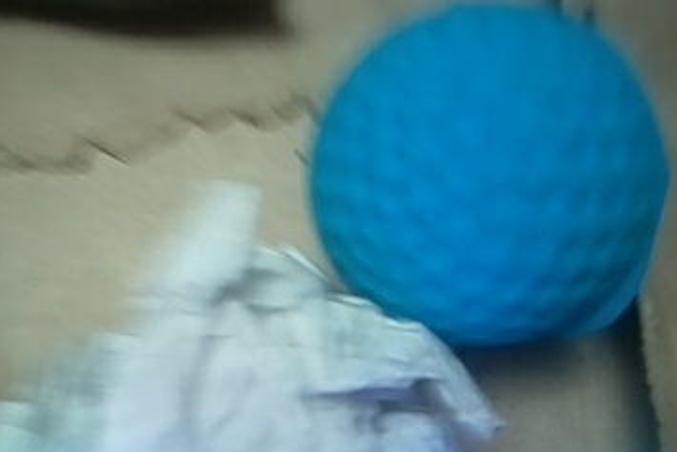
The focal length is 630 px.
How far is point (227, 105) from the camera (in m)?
0.098
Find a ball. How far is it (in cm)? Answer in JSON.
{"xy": [492, 166], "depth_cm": 6.2}
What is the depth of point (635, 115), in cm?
6.3
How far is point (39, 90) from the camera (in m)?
0.102
